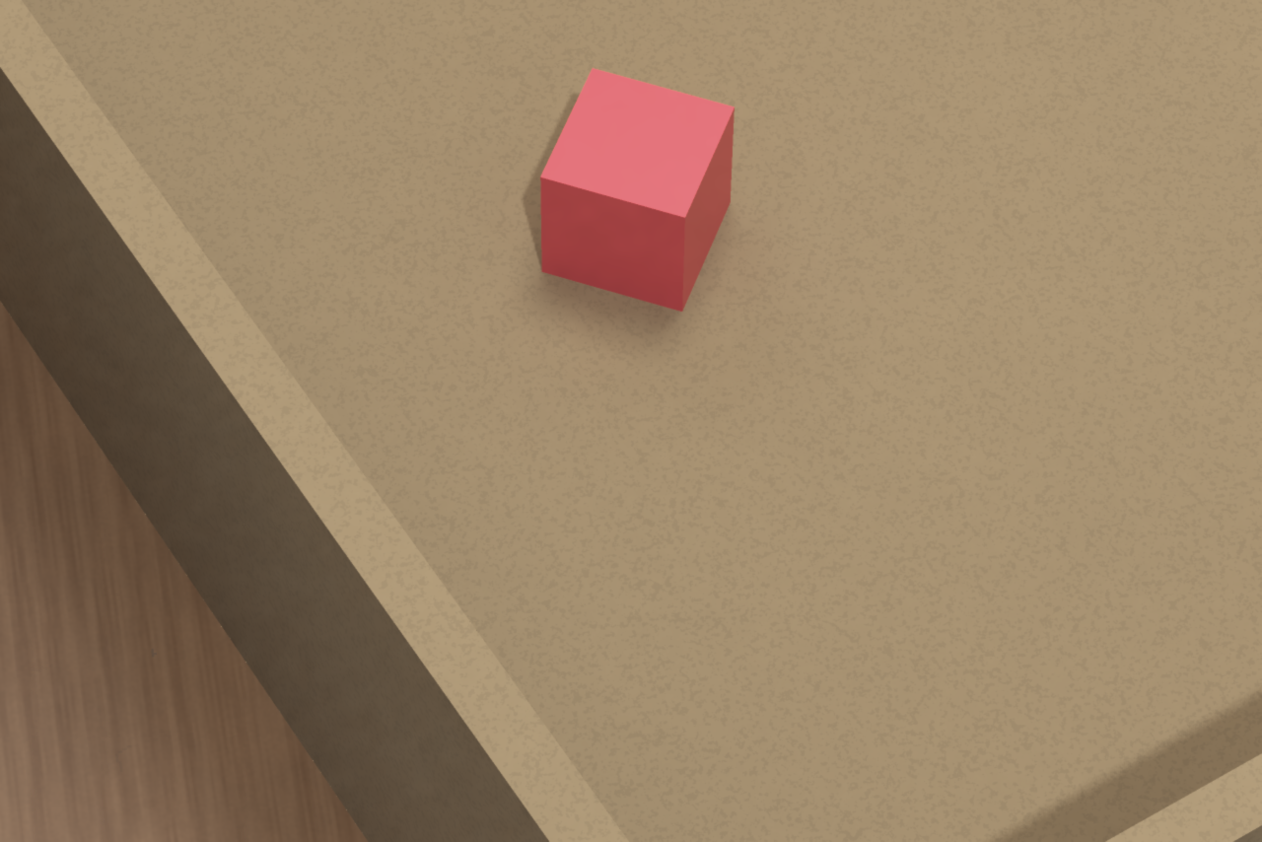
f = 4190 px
In this picture, how far from the camera is the block @ (636, 189) in centimetres?
Answer:
65.1
What's the depth to the spot at (926, 250) in centimetres?
Answer:
67.5
whether the spot at (188, 362) is farther from the viewer than the spot at (946, 207)
Answer:
nope
Tell me the distance from the camera to the spot at (1187, 780). (Unit: centimetres)
Answer:
61.6
depth from camera for the spot at (1202, 554)
(Unit: centimetres)
Answer:
64.0
In this image, is the spot at (407, 182) over 90 centimetres away from the camera?
Answer:
nope
Depth estimate for the spot at (1047, 596), please. (Unit: centimetres)
Answer:
63.5
